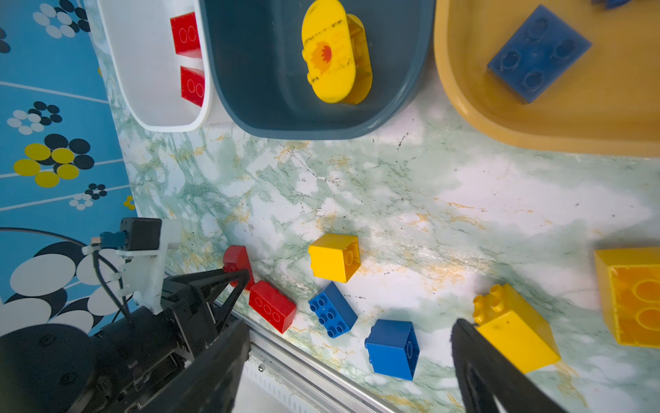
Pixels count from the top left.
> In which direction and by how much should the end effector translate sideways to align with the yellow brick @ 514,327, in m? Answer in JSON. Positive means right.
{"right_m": 0.113}
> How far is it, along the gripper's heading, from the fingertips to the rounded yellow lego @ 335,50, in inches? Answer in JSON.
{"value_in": 5.0}
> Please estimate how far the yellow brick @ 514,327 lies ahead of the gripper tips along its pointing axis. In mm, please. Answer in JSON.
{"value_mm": 39}
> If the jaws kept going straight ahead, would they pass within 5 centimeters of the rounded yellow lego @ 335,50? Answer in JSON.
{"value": false}
